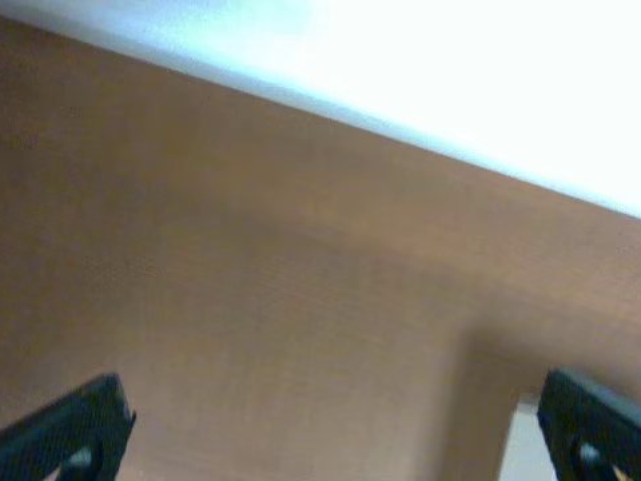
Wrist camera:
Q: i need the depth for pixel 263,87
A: 49.2 centimetres
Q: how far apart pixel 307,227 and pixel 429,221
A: 13.3 centimetres
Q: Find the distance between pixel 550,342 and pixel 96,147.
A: 52.2 centimetres
